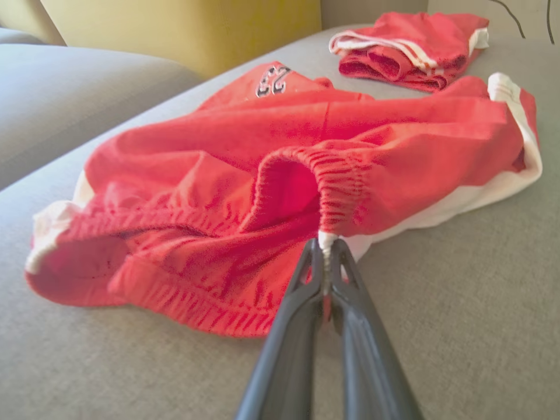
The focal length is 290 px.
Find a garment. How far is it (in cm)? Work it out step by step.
Pixel: (279, 127)
Edges: (54, 301), (509, 79)
Span in pixels = √((509 − 54)² + (301 − 79)²) = 506 px
Real span ≈ 31.9 cm
Depth = focal length × real span / span in pixels = 290 × 31.9 / 506 = 18.3 cm
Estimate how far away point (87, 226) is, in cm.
13.5
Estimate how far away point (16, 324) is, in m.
0.137
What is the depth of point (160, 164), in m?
0.173
